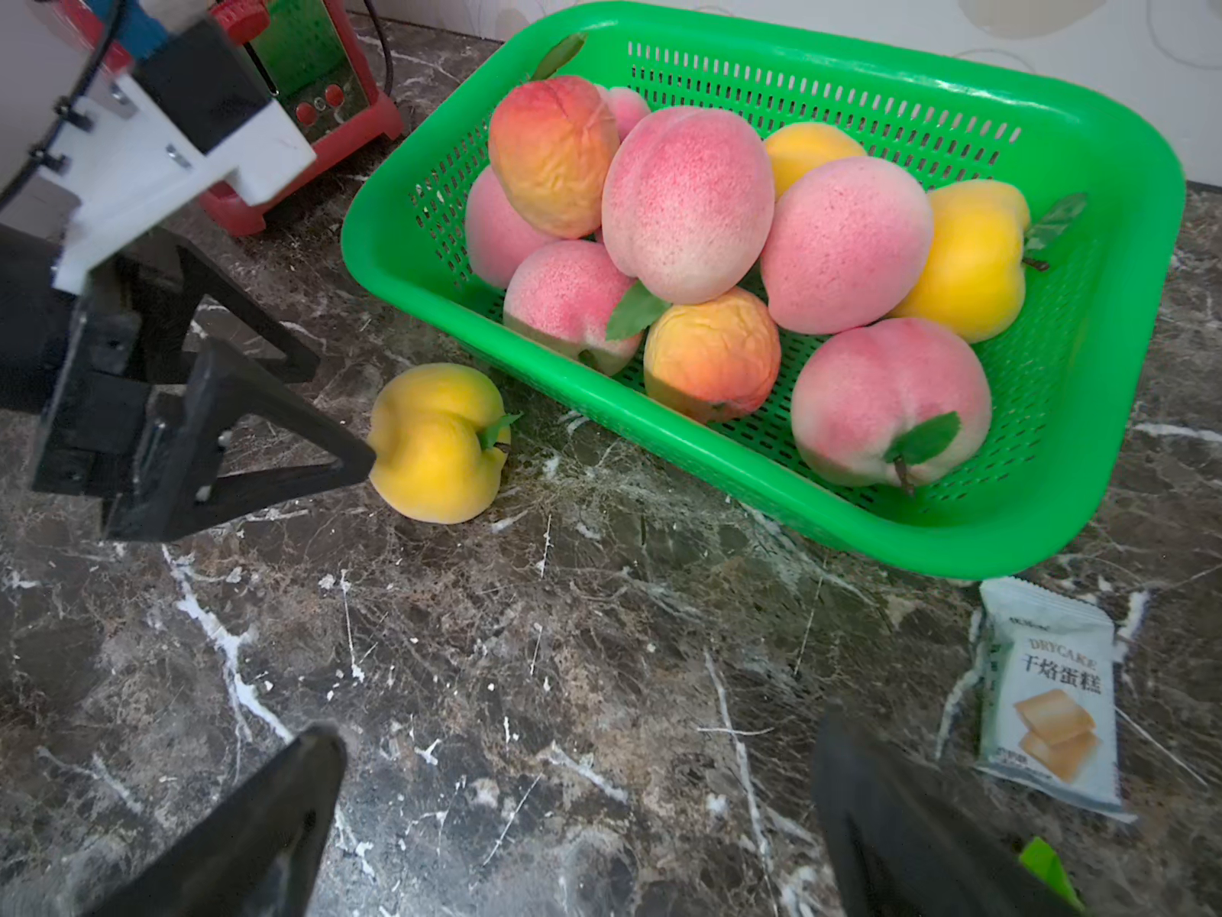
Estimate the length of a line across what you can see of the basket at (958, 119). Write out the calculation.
Real span ≈ 37.8 cm
Edges: (388, 158), (1138, 369)
Span in the image = √((1138 - 388)² + (369 - 158)²) = 779 px
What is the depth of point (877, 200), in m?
0.221
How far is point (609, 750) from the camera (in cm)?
25.0
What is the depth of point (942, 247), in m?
0.260
